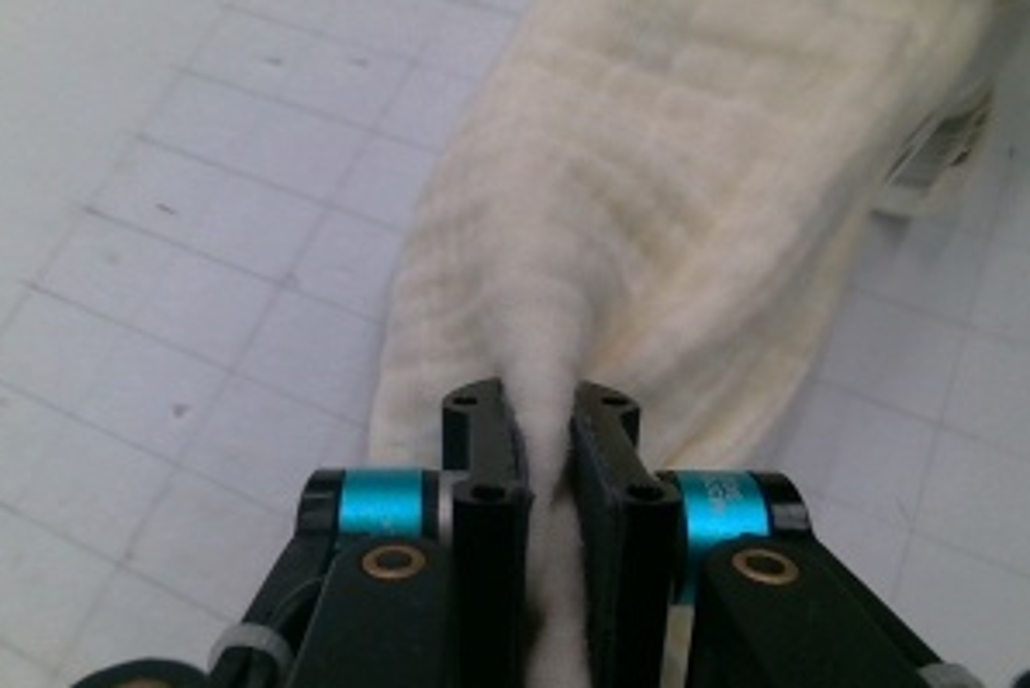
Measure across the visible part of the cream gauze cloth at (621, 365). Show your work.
Real size ~ 6.2 cm
Edge pixels: (399, 278), (772, 424)
Apparent size = sqrt((772 - 399)**2 + (424 - 278)**2) = 401 px
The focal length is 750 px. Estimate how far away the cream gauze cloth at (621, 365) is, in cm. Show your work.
Distance from the camera = focal length * real size / apparent size = 750 * 6.2 / 401 = 11.6 cm
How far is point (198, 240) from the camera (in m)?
0.152
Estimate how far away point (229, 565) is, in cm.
12.9
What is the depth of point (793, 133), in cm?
11.5
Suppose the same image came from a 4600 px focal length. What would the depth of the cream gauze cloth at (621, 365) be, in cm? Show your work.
Distance from the camera = focal length * real size / apparent size = 4600 * 6.2 / 401 = 71.1 cm
